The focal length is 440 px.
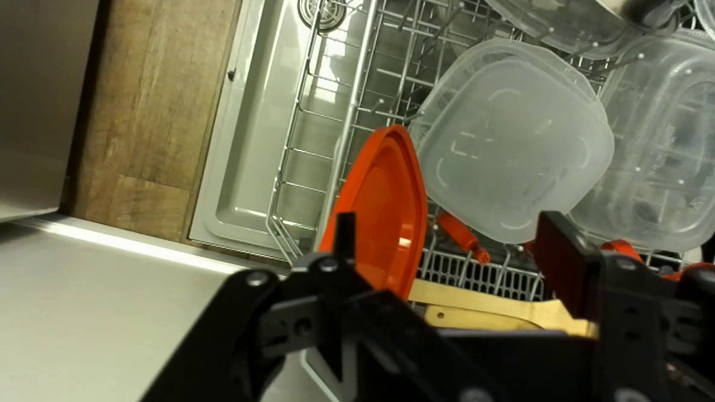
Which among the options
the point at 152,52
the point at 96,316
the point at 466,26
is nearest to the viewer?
the point at 466,26

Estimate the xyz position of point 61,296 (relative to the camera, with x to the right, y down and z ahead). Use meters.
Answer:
(-0.405, 0.130, 0.620)

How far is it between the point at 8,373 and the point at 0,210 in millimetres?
384

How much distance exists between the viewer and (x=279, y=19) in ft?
2.54

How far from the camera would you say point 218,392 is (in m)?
0.08

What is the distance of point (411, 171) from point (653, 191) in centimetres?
23.8

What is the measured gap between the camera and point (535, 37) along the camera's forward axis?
1.277ft

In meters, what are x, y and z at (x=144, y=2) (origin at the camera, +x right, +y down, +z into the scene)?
(-0.433, -0.404, 0.910)

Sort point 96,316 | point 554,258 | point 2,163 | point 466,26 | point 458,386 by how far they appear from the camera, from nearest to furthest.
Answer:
point 458,386, point 554,258, point 466,26, point 96,316, point 2,163

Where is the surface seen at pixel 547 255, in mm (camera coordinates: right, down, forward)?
(66, 19, 152)

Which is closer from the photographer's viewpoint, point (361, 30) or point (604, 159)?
point (604, 159)

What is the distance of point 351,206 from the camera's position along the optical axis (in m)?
0.26

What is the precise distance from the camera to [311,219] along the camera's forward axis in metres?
0.80

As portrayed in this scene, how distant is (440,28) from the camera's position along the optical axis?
0.44 m

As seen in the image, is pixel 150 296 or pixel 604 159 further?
pixel 150 296

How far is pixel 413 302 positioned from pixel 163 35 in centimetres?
78.5

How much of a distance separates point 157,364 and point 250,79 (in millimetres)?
468

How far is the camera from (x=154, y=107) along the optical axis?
929mm

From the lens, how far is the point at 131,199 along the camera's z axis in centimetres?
94.2

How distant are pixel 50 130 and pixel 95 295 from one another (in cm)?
32.7

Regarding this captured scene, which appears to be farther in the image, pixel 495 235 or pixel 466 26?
pixel 466 26

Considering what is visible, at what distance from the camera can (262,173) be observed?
79.4 centimetres

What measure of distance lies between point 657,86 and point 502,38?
0.464 feet
